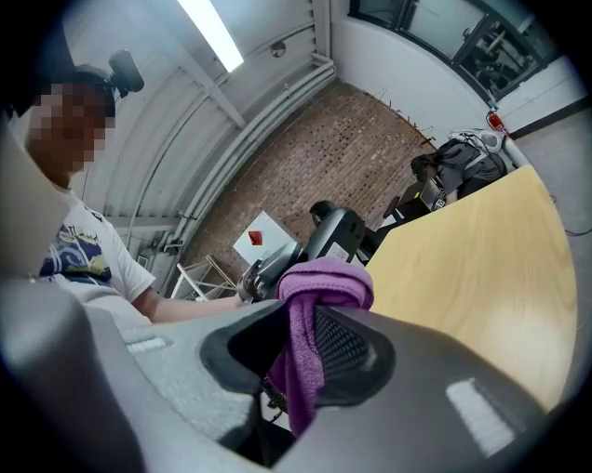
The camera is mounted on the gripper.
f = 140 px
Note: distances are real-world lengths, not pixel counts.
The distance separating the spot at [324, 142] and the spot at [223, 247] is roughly two hundred twenty-three centimetres.
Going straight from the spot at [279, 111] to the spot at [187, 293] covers three hundred thirty-three centimetres.
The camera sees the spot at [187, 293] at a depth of two hundred ten centimetres.
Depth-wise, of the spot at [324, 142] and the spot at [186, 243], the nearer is the spot at [324, 142].
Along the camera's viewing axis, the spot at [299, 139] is one hundred eighty-three centimetres out.
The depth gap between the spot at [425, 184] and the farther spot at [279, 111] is fifty-two centimetres.
